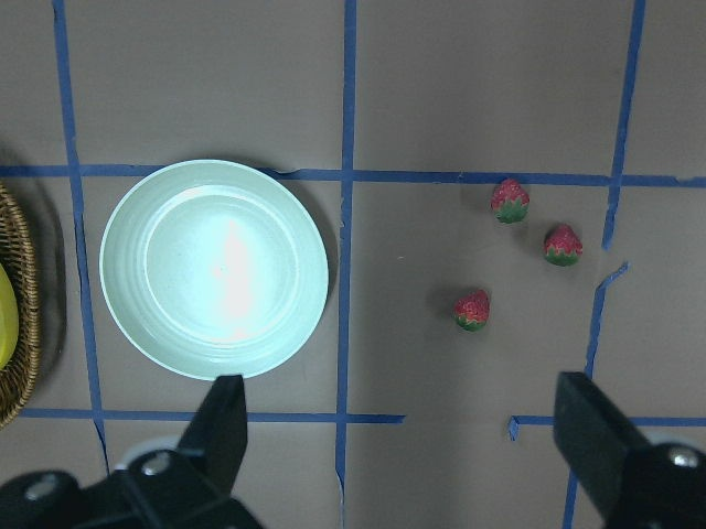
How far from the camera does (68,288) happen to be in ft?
1.537

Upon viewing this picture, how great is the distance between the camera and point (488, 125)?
0.441 metres

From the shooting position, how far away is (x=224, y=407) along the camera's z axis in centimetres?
12.4

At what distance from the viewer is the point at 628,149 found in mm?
447

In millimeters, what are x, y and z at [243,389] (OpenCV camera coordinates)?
(-33, 35, 142)

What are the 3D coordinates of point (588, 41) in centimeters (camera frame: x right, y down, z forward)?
(18.7, -18.3, 42.6)

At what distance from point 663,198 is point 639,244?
44mm

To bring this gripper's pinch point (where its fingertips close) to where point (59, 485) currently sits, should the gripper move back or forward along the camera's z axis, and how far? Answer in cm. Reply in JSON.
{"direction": "back", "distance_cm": 6.6}

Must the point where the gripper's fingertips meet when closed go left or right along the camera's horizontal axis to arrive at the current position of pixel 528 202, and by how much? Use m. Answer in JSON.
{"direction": "right", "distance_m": 0.128}

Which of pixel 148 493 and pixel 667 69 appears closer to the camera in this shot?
pixel 148 493

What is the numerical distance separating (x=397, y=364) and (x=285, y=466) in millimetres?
156

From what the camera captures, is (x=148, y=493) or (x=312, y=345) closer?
(x=148, y=493)

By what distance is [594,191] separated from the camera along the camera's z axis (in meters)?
0.455

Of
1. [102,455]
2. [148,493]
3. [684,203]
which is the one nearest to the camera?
[148,493]

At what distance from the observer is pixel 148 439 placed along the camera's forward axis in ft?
1.659

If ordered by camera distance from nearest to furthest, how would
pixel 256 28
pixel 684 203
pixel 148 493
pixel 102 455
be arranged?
pixel 148 493
pixel 256 28
pixel 684 203
pixel 102 455

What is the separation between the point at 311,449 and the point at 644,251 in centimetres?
36.6

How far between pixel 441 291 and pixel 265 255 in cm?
16.3

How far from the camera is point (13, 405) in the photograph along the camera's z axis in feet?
1.496

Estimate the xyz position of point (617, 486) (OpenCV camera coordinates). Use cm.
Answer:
(5.4, 4.8, 10.9)

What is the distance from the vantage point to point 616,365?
49.5 cm

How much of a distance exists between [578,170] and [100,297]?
0.442 meters

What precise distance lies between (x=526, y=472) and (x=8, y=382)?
0.502m

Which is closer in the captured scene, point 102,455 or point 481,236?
point 481,236

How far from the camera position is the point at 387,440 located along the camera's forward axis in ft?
1.671

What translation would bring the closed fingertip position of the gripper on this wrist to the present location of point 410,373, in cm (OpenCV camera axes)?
(3.5, 6.7, 33.4)

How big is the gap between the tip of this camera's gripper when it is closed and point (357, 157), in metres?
0.314
